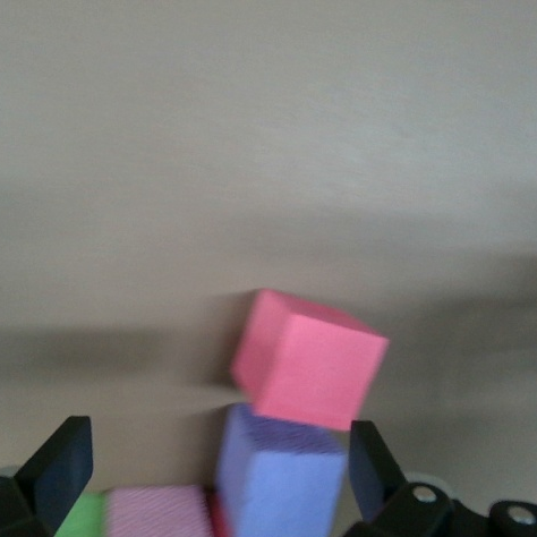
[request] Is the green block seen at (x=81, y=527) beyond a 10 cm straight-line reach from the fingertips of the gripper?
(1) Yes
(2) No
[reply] 1
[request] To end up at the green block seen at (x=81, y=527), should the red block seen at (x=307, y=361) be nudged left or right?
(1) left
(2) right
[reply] 1
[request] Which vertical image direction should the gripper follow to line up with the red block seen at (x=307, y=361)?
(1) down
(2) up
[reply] 2
